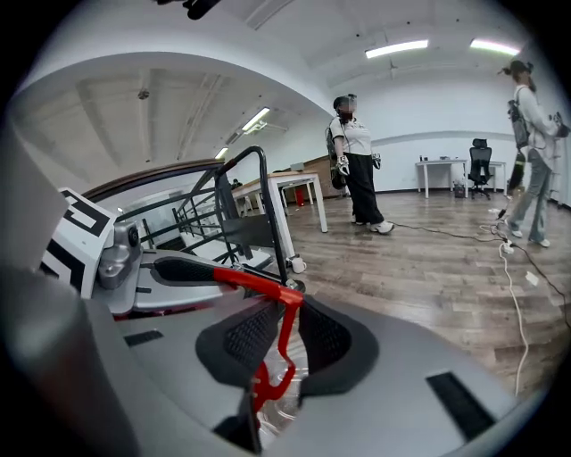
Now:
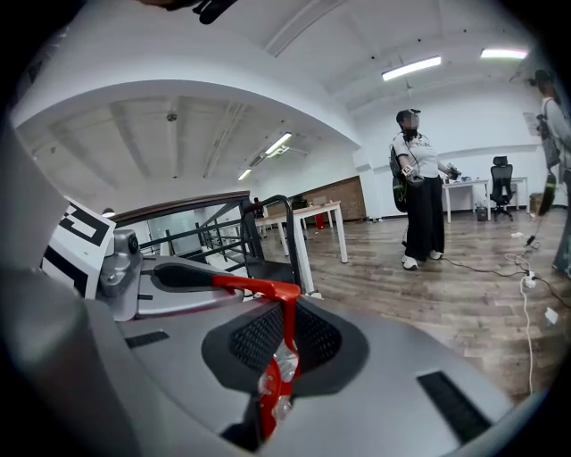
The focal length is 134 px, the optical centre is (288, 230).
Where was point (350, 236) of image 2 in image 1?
[330, 210]
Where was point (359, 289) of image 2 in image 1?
[340, 253]
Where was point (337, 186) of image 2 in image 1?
[317, 162]
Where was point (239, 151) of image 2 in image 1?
[214, 128]
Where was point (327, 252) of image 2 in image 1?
[308, 224]
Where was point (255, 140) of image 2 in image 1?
[231, 117]
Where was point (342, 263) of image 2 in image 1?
[322, 233]
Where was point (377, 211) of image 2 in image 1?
hidden
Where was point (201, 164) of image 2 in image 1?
[174, 145]
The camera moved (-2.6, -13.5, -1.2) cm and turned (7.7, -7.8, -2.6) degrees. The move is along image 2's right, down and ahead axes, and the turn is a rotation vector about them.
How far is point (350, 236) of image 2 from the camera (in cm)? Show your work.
Same point in image 1: (330, 210)
Lens distortion: small
Without the rotation = (330, 210) rotated by (-7.7, 7.8, 2.6) degrees = (351, 230)
Disparity in y = 230 - 236 = -6 px, too small to triangulate
Estimated depth ≈ 267.5 cm
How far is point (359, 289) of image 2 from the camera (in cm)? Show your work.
Same point in image 1: (340, 253)
Lens distortion: too large to triangulate
Estimated depth ≈ 101.0 cm
